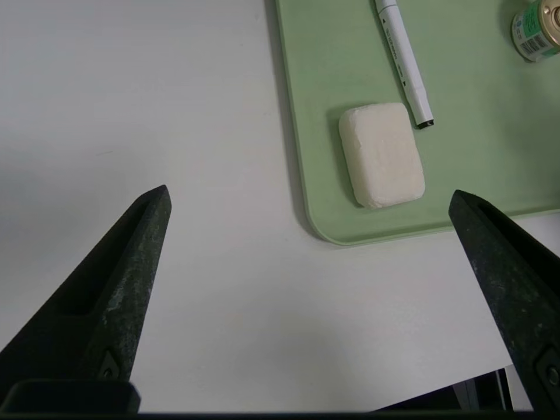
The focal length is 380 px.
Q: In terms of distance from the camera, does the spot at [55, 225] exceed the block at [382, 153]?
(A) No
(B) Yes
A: (A) No
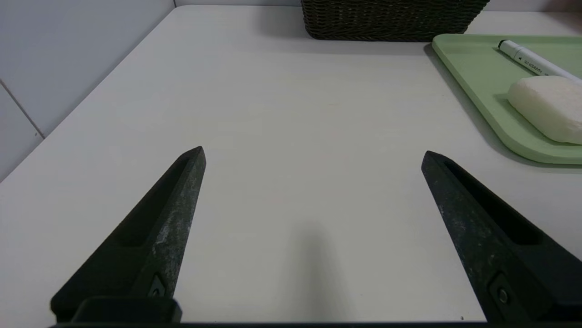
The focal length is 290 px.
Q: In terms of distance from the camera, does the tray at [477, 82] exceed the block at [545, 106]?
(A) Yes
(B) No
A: (A) Yes
